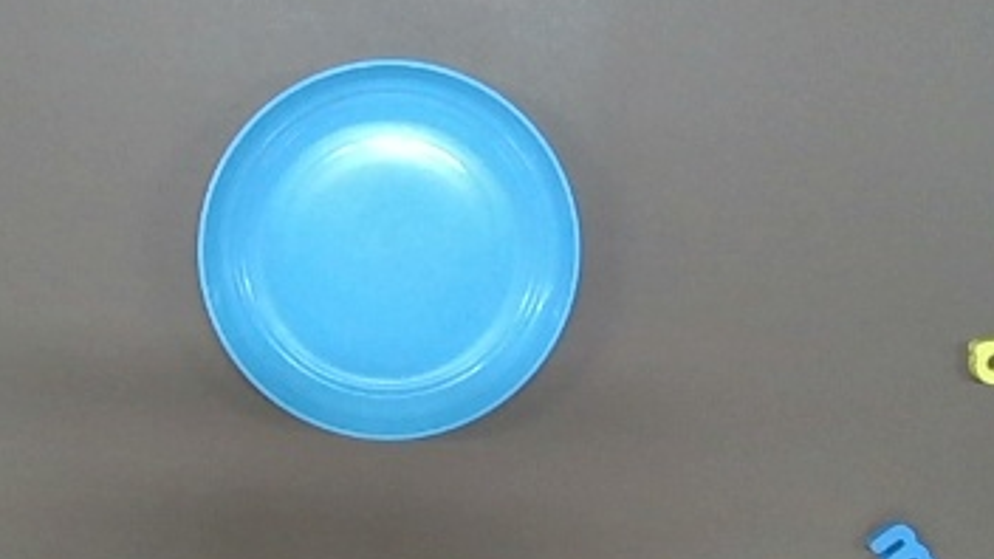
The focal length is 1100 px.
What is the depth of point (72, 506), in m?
0.607
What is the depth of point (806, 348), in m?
0.597
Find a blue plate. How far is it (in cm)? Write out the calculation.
Location: (391, 232)
Edges: (254, 384), (522, 117)
Apparent span = √((522 − 254)² + (384 − 117)²) = 378 px
Real span ≈ 19.6 cm
Distance = focal length × real span ÷ apparent span = 1100 × 19.6 ÷ 378 = 57.0 cm
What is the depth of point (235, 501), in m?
0.607
